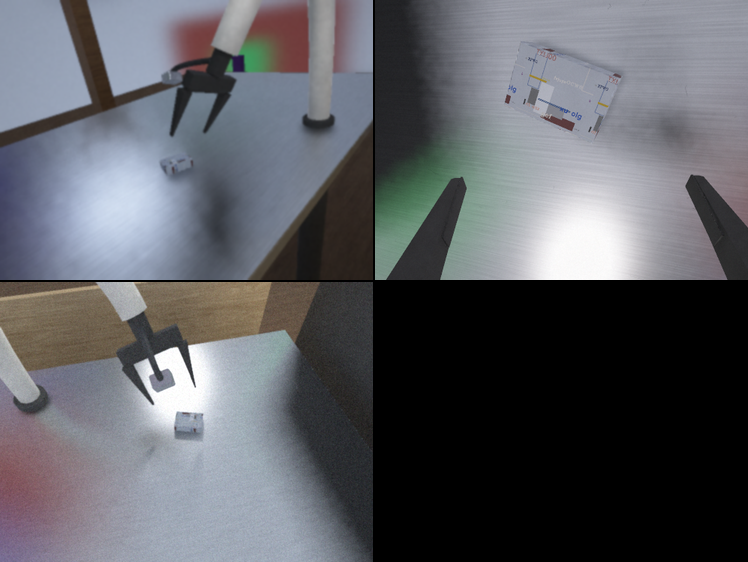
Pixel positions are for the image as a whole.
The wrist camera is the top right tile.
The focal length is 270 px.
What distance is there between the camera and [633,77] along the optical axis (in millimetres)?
197

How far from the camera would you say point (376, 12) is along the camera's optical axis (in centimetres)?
24.0

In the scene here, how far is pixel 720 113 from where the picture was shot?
7.42 inches

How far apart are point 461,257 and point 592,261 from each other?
0.510 feet

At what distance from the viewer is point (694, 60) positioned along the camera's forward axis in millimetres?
184

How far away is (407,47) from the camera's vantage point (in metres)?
0.242

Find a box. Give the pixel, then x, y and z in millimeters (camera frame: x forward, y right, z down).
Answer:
(561, 90), at (190, 0, -35)

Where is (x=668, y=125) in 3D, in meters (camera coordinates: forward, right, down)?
(0.200, 0.077, -0.010)

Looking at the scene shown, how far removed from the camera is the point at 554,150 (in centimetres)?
23.1

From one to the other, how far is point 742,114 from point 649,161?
0.221 ft

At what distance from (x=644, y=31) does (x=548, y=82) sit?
74 mm

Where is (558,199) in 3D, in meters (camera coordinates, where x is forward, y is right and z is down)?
(0.245, -0.003, 0.055)

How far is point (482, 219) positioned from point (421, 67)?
0.162 m

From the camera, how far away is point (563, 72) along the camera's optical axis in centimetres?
18.6

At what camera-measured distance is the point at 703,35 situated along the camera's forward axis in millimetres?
178
